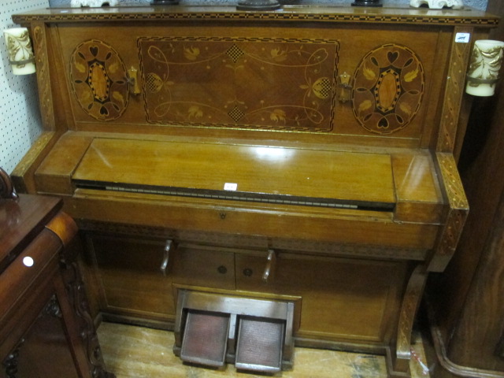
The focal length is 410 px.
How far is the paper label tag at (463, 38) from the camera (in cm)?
121.1
